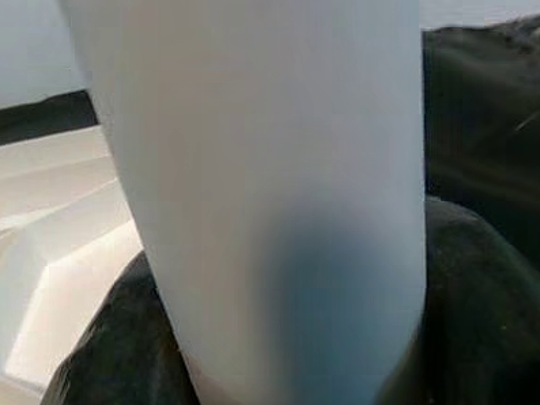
Measure the spot at pixel (378, 106) to the spot at pixel (125, 402), straight line. In centimetres, please. Tell me briefly.
Answer: Close to 3.9 centimeters.
Depth of the spot at pixel (378, 106) from the viewer, in centimetres? Tell me briefly.
Answer: 5.4 centimeters, roughly.
What's the distance between the spot at pixel (377, 398) and the spot at pixel (104, 310), in centimetres? Tell me briefly.
Answer: They're about 3.4 centimeters apart.
